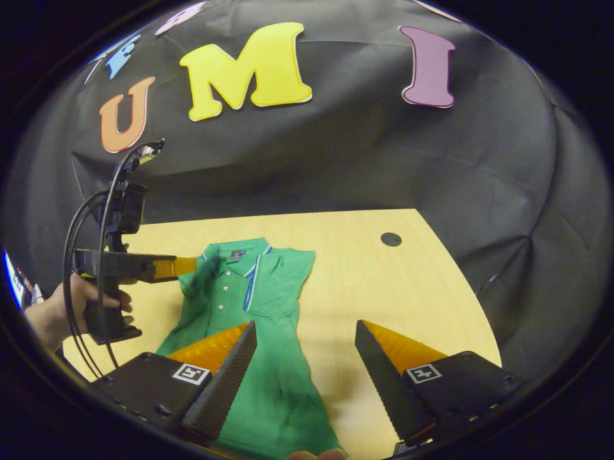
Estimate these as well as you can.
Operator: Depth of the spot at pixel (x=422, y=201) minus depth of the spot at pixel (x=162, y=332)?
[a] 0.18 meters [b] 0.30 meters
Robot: [b] 0.30 meters
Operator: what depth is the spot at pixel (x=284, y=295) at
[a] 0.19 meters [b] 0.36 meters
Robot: [b] 0.36 meters
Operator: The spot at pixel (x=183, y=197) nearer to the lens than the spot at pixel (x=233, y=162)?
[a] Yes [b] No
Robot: [b] No
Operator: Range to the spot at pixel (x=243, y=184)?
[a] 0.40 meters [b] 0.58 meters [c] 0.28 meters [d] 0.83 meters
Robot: [b] 0.58 meters
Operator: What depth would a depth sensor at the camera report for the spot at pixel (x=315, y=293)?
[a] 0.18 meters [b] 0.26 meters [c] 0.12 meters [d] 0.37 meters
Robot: [d] 0.37 meters
